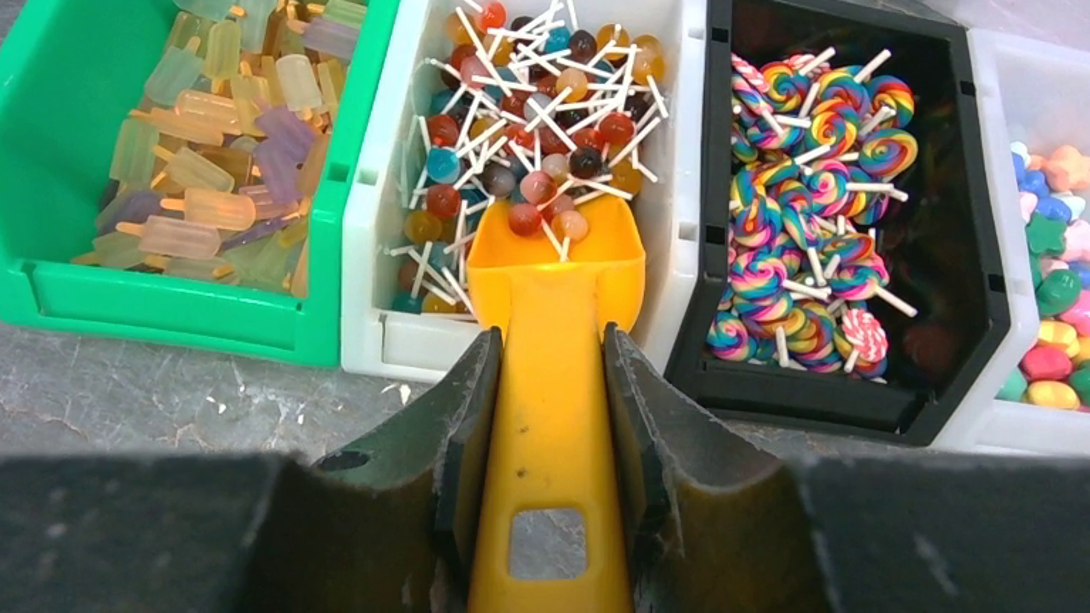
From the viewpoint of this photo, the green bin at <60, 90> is 8.5 inches away.
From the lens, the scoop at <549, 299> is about 6.1 inches away.
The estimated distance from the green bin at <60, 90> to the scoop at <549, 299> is 7.8 inches.
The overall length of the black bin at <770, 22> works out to 7.1 inches.
